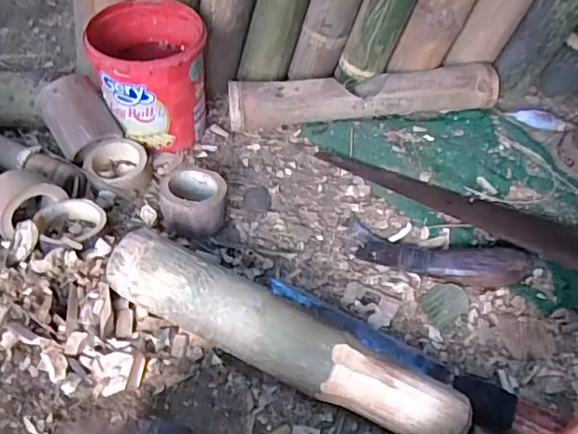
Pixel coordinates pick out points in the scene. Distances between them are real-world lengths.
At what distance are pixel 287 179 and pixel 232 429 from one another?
33.8 centimetres

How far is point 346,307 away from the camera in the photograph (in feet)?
2.013

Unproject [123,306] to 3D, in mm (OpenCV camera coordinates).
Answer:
(-170, 92, 570)

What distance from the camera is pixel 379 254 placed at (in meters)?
0.668

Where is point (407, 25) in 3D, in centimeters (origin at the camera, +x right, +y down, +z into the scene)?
(16.9, -27.2, 79.8)

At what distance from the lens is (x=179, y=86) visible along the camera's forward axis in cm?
67.3

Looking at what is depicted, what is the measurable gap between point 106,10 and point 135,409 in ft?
1.587

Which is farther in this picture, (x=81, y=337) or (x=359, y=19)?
(x=359, y=19)

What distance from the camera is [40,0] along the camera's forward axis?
98.0 cm

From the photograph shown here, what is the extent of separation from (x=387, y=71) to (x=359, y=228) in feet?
0.918

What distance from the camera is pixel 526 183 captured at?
2.563ft

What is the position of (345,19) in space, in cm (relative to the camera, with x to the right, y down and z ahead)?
(8.1, -28.1, 79.5)

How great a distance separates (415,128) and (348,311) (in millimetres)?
331

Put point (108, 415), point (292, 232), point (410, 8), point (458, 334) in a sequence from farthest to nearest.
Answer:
1. point (410, 8)
2. point (292, 232)
3. point (458, 334)
4. point (108, 415)

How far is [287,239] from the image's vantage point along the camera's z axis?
669 mm

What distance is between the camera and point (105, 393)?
54.0 cm

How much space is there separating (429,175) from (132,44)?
43.8 cm

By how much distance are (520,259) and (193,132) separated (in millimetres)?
435

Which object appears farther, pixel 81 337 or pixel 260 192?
pixel 260 192

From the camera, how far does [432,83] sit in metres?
0.812

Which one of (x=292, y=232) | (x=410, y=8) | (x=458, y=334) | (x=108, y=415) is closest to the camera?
(x=108, y=415)

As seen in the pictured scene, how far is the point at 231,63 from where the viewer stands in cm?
81.4
